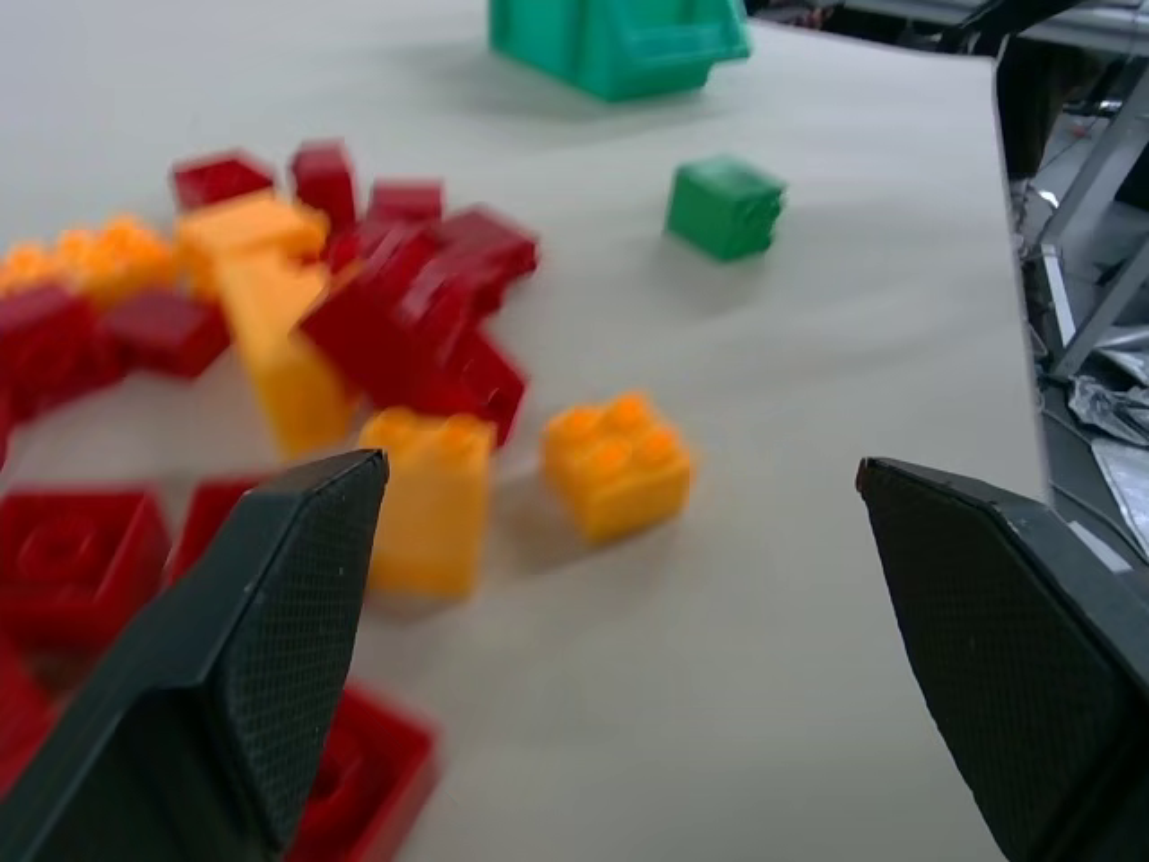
- Along the viewing direction, how far away is the green block at (724, 207)? I need it in centimetres. Round it. Format: JSON
- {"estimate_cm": 30}
- Set the gripper width for the green block at (724, 207): how wide is it? I need it in centimetres. Round it. Format: JSON
- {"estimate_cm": 5}
